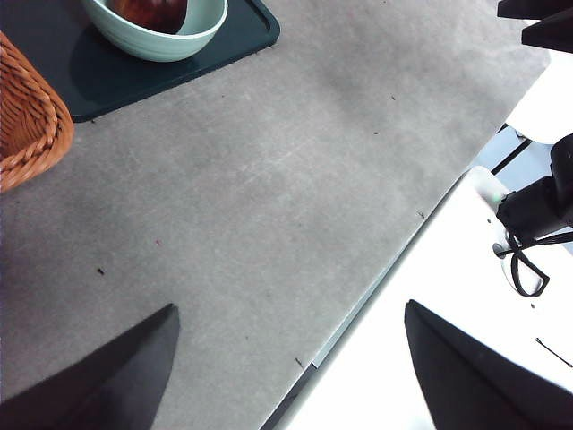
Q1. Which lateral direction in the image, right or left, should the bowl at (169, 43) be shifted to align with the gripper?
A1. right

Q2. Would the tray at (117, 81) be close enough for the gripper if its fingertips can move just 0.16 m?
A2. Nope

